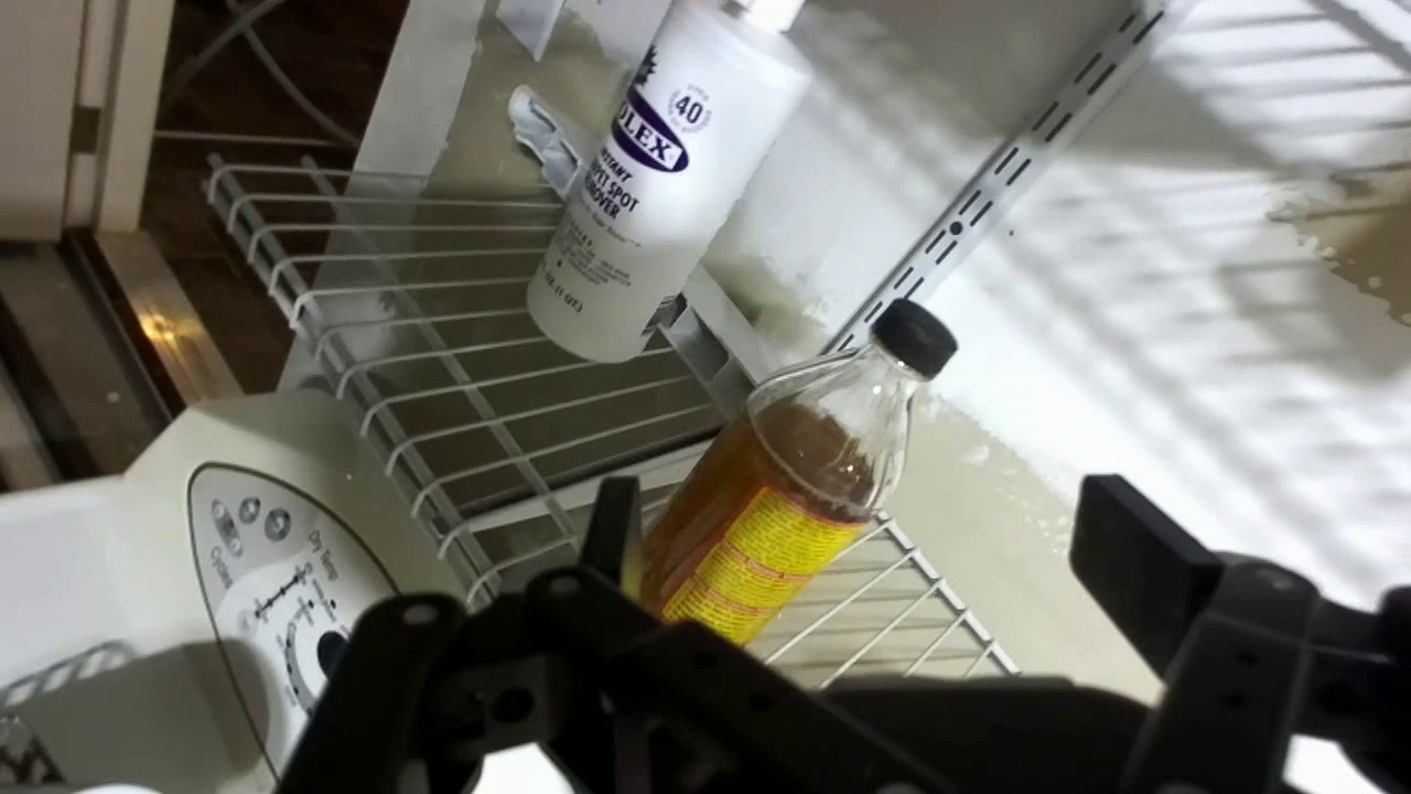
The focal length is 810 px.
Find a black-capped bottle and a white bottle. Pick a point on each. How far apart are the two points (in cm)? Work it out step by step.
Black-capped bottle: pixel (784, 501), depth ≈ 30.3 cm
White bottle: pixel (660, 199), depth ≈ 41.3 cm
Offset in the image plane ≈ 15.1 cm
Depth offset = 41.3 − 30.3 = 11.0 cm
Distance = √(offset in the image plane² + depth offset²) = √(15.1² + 11.0²) = 18.7 cm
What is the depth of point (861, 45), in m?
0.527
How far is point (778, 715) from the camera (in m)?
0.082
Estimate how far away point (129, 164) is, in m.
1.623
